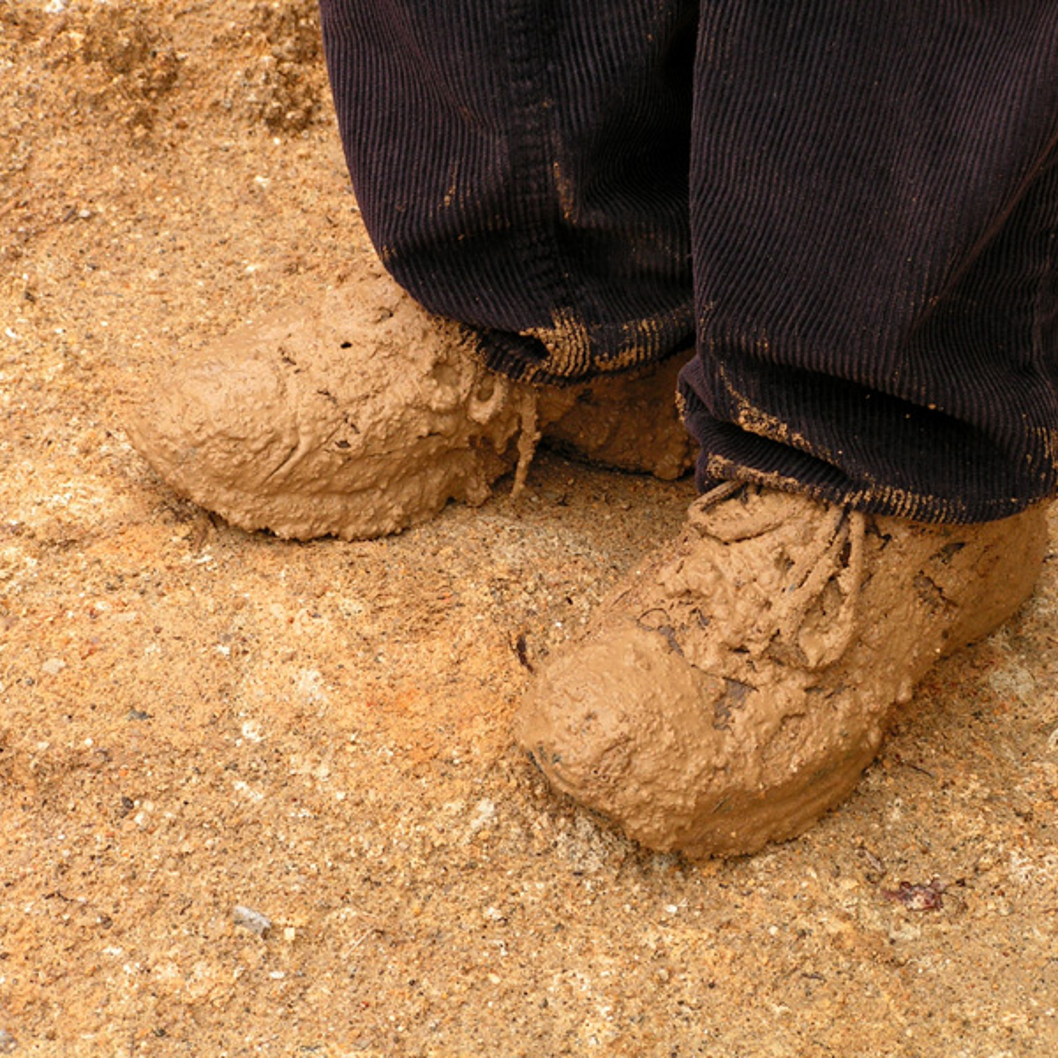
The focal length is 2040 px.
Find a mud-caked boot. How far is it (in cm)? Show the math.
Pixel: (379, 418)
Endpoints: (126, 424), (676, 413)
Span in pixels = √((676 - 126)² + (424 - 413)²) = 550 px
Real span ≈ 28.0 cm
Depth = focal length · real span / span in pixels = 2040 · 28.0 / 550 = 103.9 cm
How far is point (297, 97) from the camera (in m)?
1.298
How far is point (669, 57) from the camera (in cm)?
95.0
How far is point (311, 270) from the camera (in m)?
1.211
